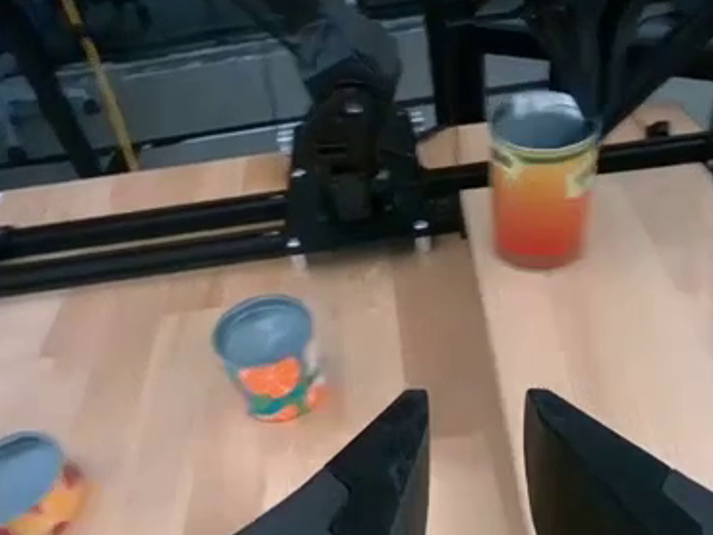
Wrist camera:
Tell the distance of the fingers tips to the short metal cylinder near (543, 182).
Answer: 29.5 centimeters
